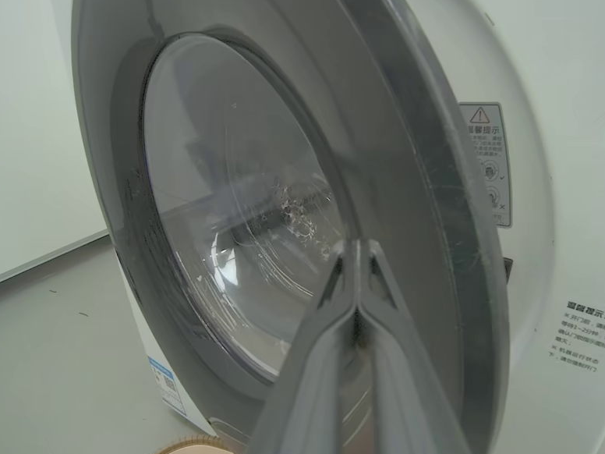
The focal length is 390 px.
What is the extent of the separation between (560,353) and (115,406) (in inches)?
29.23

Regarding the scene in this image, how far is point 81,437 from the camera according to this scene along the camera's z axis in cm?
65.9

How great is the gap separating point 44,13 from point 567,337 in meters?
1.13

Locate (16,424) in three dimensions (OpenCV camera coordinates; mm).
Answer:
(-499, 345, 689)

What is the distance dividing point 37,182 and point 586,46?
1126 millimetres

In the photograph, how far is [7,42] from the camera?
85.6cm

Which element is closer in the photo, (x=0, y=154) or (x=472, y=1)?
(x=472, y=1)

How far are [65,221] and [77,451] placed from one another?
2.067 ft

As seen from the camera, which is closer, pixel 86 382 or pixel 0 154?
pixel 86 382

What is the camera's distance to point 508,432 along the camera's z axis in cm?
26.7

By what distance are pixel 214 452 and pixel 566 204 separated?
48.7 cm

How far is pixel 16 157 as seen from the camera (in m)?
0.94

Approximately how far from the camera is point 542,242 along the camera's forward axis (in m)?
0.22

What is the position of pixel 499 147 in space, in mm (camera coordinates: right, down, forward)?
(113, -47, 214)

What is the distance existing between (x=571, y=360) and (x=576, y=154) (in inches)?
5.04

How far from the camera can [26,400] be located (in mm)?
738

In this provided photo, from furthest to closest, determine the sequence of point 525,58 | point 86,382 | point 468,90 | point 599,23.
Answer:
1. point 86,382
2. point 468,90
3. point 525,58
4. point 599,23

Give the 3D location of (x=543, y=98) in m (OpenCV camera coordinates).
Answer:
(0.121, -0.066, 0.185)

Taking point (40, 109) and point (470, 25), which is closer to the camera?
point (470, 25)

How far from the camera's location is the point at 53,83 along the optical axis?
93.9cm

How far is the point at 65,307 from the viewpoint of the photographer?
1.01m

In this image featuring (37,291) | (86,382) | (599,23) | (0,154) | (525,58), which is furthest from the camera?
(37,291)

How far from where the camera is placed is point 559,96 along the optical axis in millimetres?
180
